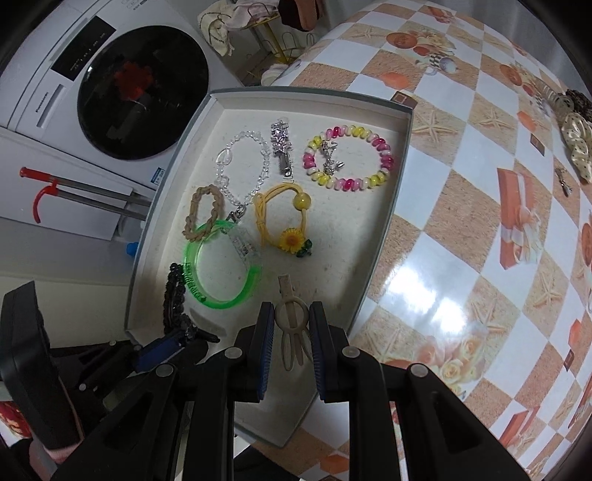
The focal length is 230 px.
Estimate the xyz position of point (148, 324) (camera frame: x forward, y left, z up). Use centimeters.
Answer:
(23.0, 17.3, -8.8)

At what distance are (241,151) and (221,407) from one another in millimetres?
215

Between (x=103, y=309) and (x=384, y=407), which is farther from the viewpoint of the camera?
(x=103, y=309)

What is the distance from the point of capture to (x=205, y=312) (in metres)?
0.202

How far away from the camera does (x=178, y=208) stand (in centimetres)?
23.0

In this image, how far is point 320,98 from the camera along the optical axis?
0.168 metres

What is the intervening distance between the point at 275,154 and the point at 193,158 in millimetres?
100

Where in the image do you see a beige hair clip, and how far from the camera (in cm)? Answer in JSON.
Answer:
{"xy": [291, 322], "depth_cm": 13.2}

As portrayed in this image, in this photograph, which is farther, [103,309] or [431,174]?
[103,309]

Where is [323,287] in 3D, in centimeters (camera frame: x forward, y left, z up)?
(17.2, -2.6, -2.7)

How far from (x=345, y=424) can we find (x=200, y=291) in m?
0.181

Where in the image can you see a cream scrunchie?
(577,144)

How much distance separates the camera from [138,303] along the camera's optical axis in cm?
21.4

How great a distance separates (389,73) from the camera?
17.5cm

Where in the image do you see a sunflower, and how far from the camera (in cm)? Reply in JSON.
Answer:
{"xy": [285, 222], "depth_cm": 18.5}

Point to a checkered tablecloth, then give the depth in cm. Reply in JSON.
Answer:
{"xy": [463, 222], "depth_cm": 14.6}

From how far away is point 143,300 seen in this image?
221mm

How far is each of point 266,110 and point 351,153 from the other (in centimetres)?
10.8

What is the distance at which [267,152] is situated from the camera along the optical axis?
198mm

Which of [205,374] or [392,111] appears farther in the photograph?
[392,111]

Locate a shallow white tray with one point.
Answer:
(402, 155)

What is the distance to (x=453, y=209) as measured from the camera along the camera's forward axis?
0.150m

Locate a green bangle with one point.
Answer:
(222, 266)
